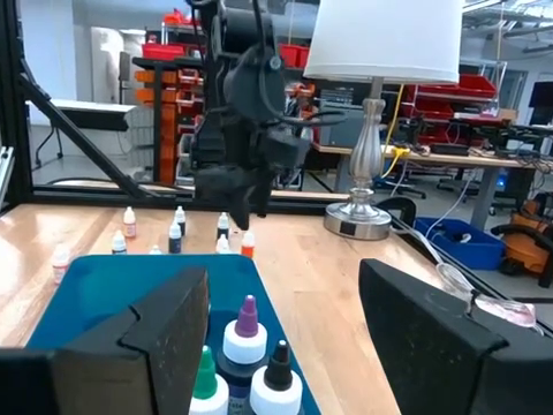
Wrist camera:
Is the bottle seen at (210, 393) sitting left or right of the fingertips?
Answer:
left
From the wrist camera's point of view, how high or low is the bottle seen at (210, 393) relative to the gripper's aim?
Answer:
down 3.8 in
Along the gripper's forward direction, how far do the fingertips have left to the bottle seen at (210, 393)?
Answer:
1.9 in
